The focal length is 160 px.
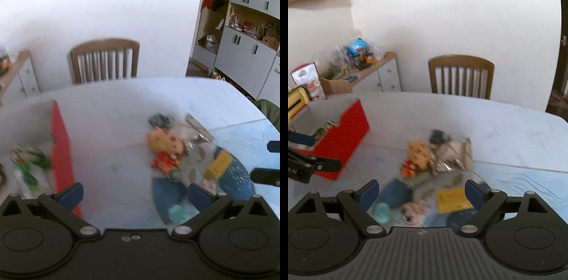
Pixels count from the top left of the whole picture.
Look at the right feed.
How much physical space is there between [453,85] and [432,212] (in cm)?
103.9

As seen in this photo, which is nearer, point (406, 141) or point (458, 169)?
point (458, 169)

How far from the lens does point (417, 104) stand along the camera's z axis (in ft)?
1.826

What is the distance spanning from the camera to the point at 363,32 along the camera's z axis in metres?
1.042

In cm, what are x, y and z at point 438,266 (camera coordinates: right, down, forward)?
(0.4, 3.7, 3.7)

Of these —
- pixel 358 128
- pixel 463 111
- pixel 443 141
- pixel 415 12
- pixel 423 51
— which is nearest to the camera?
pixel 443 141

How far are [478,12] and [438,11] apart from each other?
0.903 ft

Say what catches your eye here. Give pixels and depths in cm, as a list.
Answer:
- red-sided cardboard box (344, 138): 36.2 cm

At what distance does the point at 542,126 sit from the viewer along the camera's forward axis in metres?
0.424

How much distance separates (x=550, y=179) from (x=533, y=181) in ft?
0.171

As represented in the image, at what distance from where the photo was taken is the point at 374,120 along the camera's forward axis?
1.666 ft

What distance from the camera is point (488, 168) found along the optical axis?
0.336 metres

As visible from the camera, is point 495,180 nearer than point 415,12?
Yes

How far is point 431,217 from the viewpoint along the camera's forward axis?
0.871 feet

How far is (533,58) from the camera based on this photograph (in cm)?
87.4

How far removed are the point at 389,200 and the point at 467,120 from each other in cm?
31.3

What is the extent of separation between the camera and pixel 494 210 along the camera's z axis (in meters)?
0.069

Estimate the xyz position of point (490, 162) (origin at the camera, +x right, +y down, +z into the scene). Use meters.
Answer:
(0.142, 0.051, 0.347)
